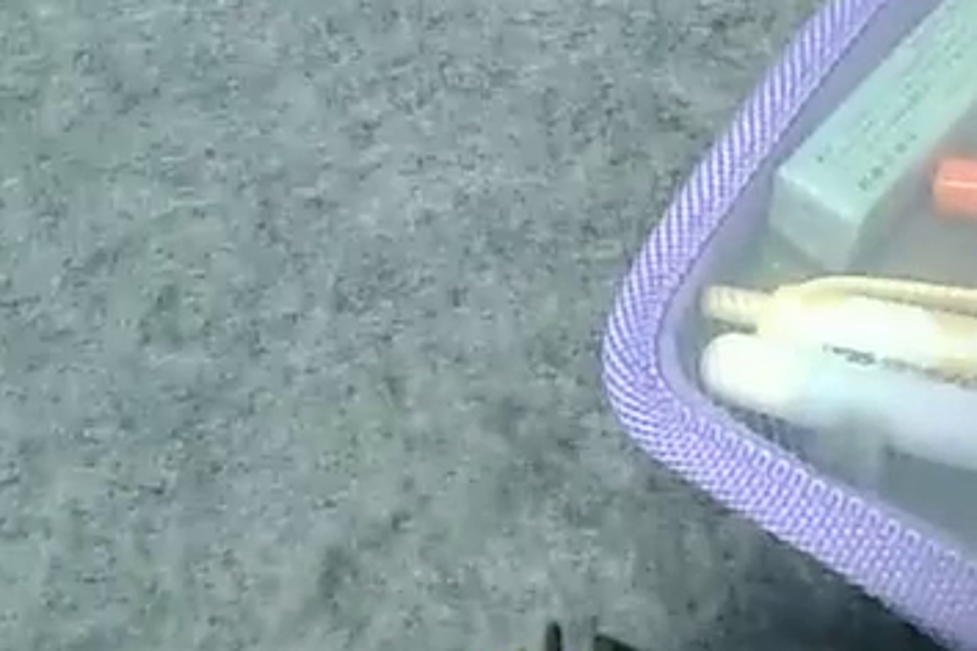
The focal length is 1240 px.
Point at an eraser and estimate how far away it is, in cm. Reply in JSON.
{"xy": [917, 108], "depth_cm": 21.6}
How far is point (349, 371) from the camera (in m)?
0.212
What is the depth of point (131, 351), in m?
0.220
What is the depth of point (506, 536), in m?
0.194
